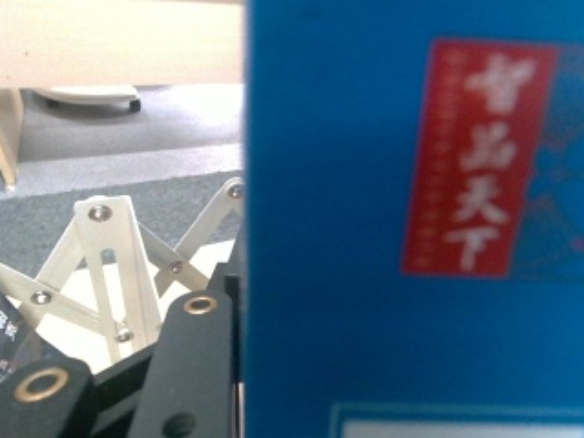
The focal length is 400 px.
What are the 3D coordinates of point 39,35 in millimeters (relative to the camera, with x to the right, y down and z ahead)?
(-699, -508, 1088)

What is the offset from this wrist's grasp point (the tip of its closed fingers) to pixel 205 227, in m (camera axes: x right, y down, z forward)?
(-0.060, -0.002, 0.112)

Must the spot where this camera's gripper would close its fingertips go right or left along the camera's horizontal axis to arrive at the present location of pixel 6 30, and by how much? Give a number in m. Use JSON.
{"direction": "left", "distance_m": 0.774}

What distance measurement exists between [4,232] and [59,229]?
14.5 cm

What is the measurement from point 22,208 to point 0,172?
0.153 m

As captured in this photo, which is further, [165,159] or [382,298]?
[165,159]

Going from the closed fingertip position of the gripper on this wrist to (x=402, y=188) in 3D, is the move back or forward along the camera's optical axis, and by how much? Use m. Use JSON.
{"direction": "back", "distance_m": 0.064}

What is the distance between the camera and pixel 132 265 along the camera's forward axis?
20.7 cm

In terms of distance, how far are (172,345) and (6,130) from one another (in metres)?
1.616

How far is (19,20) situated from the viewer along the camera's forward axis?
1049 mm

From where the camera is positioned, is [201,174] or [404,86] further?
[201,174]

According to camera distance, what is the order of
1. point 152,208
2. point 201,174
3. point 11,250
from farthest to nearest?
point 201,174, point 152,208, point 11,250

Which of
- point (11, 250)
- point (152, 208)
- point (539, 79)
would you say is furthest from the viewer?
point (152, 208)

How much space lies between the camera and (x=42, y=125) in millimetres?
1622

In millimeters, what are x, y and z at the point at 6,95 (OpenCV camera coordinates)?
(-1022, -442, 1410)

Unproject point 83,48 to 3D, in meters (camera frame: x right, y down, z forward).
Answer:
(-0.612, -0.501, 1.154)

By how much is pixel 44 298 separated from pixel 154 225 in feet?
3.692

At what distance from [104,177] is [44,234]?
0.316m

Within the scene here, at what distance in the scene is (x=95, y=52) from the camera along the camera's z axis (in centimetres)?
117.4

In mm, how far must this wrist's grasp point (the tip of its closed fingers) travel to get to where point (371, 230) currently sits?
62

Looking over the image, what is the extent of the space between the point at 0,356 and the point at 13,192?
138.3 cm

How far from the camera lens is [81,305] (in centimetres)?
21.5

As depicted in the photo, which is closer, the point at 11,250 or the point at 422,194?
the point at 422,194

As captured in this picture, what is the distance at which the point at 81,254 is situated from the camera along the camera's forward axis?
19.7 cm

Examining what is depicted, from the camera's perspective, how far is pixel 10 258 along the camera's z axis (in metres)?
1.099

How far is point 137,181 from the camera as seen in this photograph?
1.442 metres

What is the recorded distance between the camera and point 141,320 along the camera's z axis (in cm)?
23.9
